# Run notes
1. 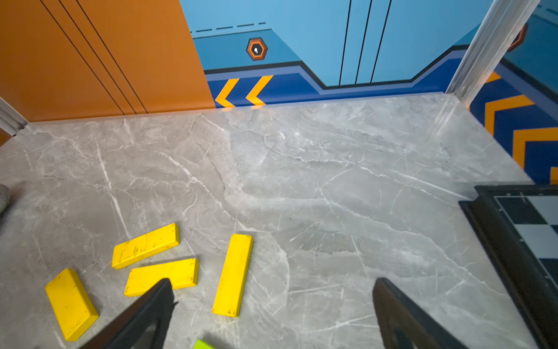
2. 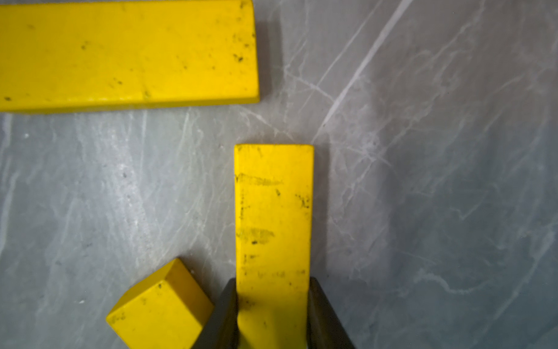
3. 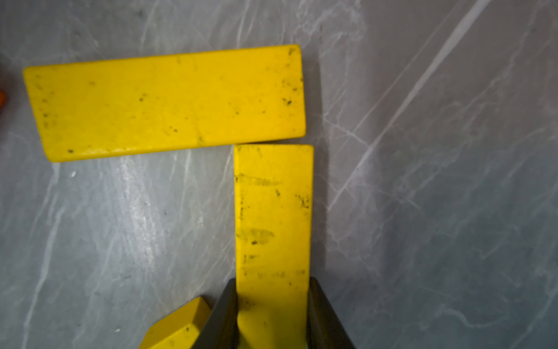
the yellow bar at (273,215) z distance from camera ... 78 millimetres.
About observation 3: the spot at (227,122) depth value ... 72 millimetres.
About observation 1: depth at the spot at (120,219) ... 345 millimetres.
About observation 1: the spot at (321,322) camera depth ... 238 millimetres.
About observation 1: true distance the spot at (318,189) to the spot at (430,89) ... 411 millimetres.
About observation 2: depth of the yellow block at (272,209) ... 78 millimetres.
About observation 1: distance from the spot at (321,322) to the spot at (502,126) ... 496 millimetres.
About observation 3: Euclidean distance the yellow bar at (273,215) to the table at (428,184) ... 77 millimetres.
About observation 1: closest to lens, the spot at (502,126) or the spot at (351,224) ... The spot at (351,224).
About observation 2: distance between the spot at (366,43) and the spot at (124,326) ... 147 millimetres.
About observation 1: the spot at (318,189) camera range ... 347 millimetres.
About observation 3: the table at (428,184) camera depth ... 99 millimetres.
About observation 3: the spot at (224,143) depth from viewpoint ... 73 millimetres.
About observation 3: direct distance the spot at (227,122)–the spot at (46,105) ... 59 millimetres.
